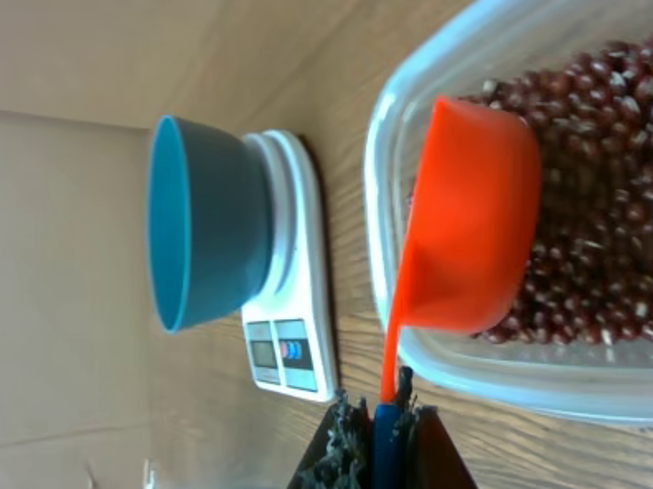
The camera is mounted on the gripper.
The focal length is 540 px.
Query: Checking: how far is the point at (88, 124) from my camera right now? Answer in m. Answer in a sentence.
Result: The camera is separated from the point at (88, 124) by 1.128 meters.
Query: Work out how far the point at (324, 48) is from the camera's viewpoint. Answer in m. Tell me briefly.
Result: The depth at the point at (324, 48) is 0.420 meters.
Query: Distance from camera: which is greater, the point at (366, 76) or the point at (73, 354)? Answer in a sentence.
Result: In terms of distance to the camera, between the point at (366, 76) and the point at (73, 354) the larger belongs to the point at (73, 354).
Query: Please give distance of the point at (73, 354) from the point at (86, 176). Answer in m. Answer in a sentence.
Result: From the point at (73, 354) to the point at (86, 176) it is 0.355 meters.
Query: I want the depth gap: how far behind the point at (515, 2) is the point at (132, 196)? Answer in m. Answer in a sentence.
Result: The additional distance from the camera to the point at (132, 196), beyond the point at (515, 2), is 1.046 meters.
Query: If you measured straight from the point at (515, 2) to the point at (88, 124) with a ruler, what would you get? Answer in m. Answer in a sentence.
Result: The segment joining the point at (515, 2) and the point at (88, 124) has a length of 1.127 meters.
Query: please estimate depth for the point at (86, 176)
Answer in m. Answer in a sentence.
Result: Relative to the camera, the point at (86, 176) sits at a depth of 1.148 meters.
